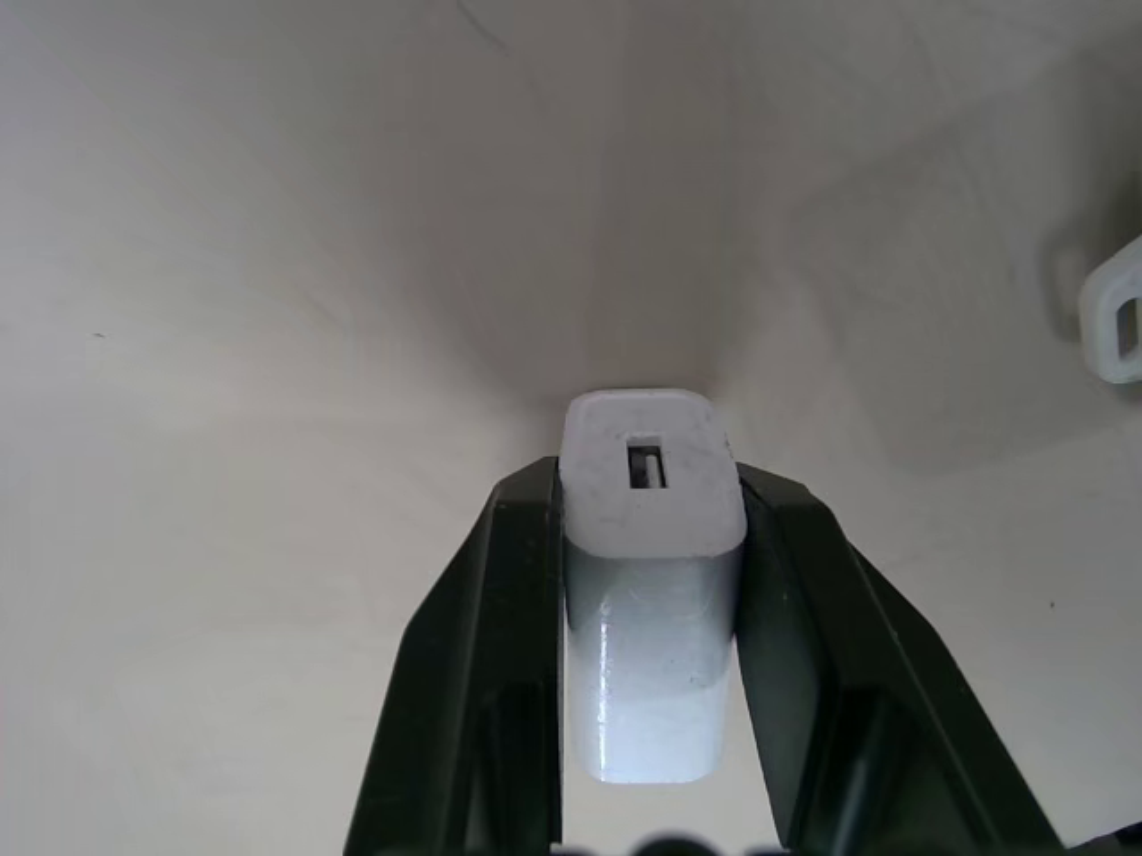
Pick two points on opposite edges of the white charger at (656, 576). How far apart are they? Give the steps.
Actual span ≈ 5.7 cm
Edge pixels: (649, 389), (665, 783)
Span in pixels = √((665 − 649)² + (783 − 389)²) = 394 px
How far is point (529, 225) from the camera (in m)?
0.09
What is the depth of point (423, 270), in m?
0.10
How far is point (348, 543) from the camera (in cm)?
11.9
